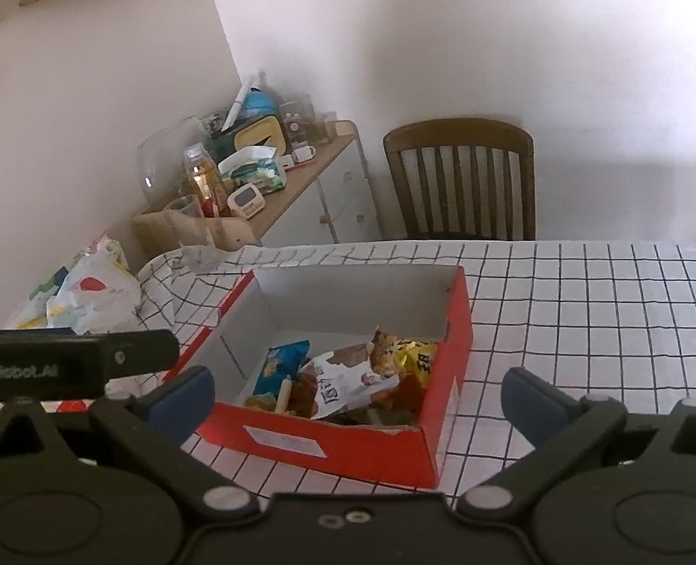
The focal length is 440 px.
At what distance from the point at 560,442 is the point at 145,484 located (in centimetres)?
7.0

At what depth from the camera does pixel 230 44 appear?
1.216m

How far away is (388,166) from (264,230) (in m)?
0.579

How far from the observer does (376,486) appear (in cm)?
38.3

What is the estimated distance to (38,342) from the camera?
0.400 feet

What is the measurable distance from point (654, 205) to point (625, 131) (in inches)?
9.74

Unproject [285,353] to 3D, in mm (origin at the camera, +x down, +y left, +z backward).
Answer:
(84, 73, -514)

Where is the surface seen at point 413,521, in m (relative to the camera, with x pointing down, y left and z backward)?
(0.033, -0.009, -0.054)

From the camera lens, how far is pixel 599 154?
41.12 inches

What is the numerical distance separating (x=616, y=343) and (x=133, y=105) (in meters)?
1.083

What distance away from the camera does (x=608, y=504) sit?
0.162 ft

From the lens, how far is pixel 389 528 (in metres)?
0.052

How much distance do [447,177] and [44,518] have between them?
1.277 metres

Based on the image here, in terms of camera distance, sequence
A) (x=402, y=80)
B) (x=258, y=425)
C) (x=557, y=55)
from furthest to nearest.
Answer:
(x=402, y=80) > (x=557, y=55) > (x=258, y=425)

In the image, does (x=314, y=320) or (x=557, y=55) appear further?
(x=557, y=55)

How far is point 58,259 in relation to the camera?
778 mm

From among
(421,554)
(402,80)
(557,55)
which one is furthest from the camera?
(402,80)

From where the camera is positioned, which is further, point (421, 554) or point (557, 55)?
point (557, 55)

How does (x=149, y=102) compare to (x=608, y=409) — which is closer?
(x=608, y=409)

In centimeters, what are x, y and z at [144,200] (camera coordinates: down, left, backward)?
(-19.5, 49.4, -98.1)

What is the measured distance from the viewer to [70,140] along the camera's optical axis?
77.9cm

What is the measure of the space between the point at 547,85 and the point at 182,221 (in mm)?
944

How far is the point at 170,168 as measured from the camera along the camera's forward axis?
35.44 inches
